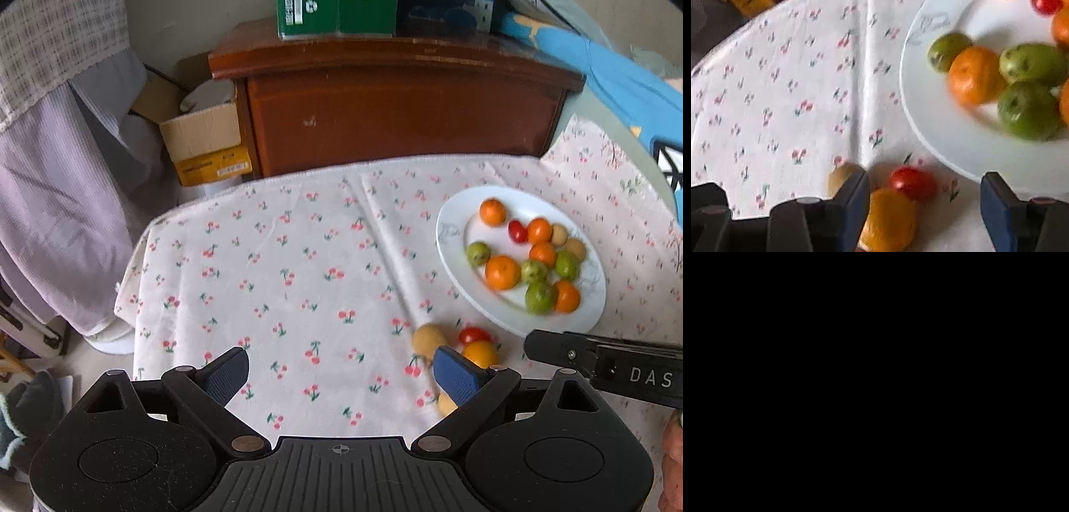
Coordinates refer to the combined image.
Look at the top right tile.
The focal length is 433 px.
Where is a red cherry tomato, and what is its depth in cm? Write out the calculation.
Pixel: (912, 182)
Endpoints: (892, 171), (937, 193)
Size in the image = sqrt((937 - 892)^2 + (193 - 171)^2) = 50 px
Actual size ≈ 2.7 cm
Depth = focal length * actual size / size in the image = 433 * 2.7 / 50 = 23.4 cm
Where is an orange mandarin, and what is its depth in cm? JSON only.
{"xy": [889, 221], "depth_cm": 20.4}
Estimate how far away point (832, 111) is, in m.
0.31
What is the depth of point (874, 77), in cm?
30.6
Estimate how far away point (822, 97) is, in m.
0.32
